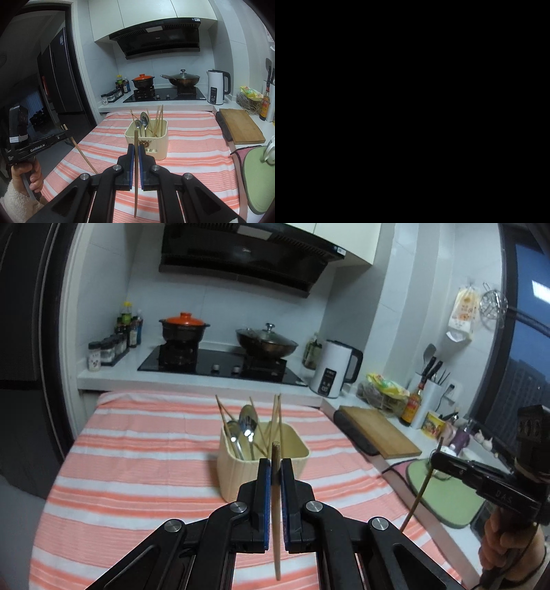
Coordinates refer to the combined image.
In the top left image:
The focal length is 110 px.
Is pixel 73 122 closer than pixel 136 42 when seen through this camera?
No

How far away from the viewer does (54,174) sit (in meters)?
0.384

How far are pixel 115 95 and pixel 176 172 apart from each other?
993 mm

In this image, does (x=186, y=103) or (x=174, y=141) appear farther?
(x=186, y=103)

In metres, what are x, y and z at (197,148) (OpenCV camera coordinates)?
(0.274, 0.131, 0.395)

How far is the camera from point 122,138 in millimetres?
587

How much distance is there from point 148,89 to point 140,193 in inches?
36.95

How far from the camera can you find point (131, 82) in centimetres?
137.0

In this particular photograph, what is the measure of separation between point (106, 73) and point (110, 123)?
65.6 centimetres

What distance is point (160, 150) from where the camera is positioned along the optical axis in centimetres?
37.8

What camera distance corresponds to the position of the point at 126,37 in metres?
0.862

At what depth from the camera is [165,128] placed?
1.263ft

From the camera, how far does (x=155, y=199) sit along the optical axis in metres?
0.259

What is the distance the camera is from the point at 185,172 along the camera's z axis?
0.319 m

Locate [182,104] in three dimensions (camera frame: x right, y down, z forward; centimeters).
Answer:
(33.3, -10.1, 70.4)

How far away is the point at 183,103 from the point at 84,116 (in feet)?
3.228

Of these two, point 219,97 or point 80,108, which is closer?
point 219,97
